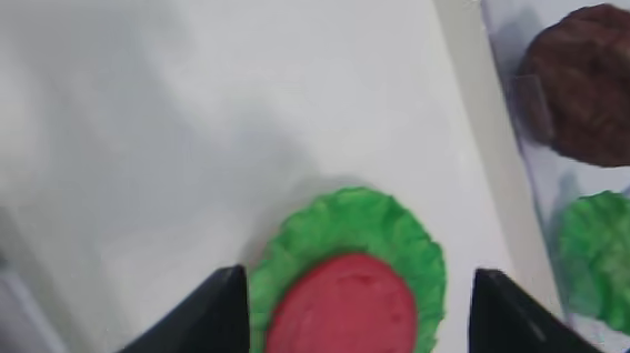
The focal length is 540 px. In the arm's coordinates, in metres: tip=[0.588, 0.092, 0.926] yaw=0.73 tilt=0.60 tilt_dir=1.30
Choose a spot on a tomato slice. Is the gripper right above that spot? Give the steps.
Tomato slice: at (342, 339)
Going straight down, the gripper lands at: (198, 211)
Offset right in the picture: about 0.059 m
Offset up in the picture: about -0.063 m
Picture right, in the arm's axes = (cos(yaw), sin(yaw)) = (cos(0.73), sin(0.73)) = (0.745, 0.667)
Picture up, in the arm's axes = (-sin(yaw), cos(yaw)) = (-0.667, 0.745)
Move = offset right * picture right + offset up * picture up = 0.059 * (0.745, 0.667) + (-0.063) * (-0.667, 0.745) = (0.086, -0.008) m
New position = tip + move = (0.588, 0.092) + (0.086, -0.008) = (0.674, 0.084) m
Distance to move = sqrt(0.086^2 + (-0.008)^2) = 0.086 m
Lined up (within 0.02 m)? 0.086 >= 0.02, so no
